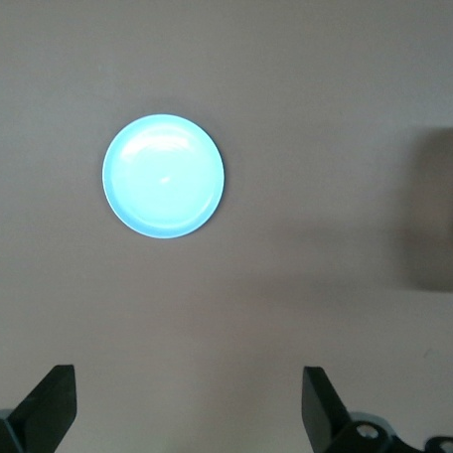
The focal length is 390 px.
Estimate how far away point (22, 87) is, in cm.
58.5
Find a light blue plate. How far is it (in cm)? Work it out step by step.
Position in the image: (162, 174)
Edge pixels: (163, 114), (163, 237)
Size in the image = 237 − 114 = 123 px
True size ≈ 18.6 cm
Depth = focal length × true size ÷ size in the image = 390 × 18.6 ÷ 123 = 59.0 cm
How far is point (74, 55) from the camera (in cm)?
57.5
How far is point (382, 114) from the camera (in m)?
0.577
